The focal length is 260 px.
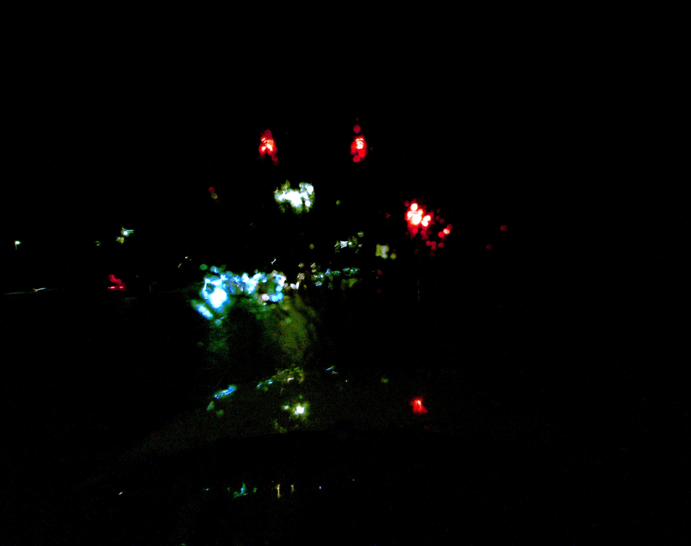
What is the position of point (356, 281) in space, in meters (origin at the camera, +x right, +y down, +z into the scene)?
(1.73, 2.61, 70.90)

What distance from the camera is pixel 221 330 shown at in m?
7.01

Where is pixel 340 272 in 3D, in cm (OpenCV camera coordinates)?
(-261, 15, 7085)

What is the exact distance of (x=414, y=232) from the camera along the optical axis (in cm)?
2851

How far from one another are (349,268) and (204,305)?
5863 centimetres

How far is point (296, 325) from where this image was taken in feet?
24.5

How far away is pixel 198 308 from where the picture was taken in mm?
11515

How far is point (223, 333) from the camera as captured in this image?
661 cm

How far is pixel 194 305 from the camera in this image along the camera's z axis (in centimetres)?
1277

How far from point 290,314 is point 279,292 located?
11.0m

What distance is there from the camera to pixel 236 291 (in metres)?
18.9

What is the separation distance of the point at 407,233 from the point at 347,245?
6108 cm

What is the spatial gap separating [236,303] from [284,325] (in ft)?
42.3

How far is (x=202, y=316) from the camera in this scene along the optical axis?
9161 millimetres

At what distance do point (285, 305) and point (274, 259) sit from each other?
29.1ft

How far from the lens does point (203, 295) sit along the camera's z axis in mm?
24670

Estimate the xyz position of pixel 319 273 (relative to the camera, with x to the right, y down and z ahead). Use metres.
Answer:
(-6.85, 0.47, 57.34)
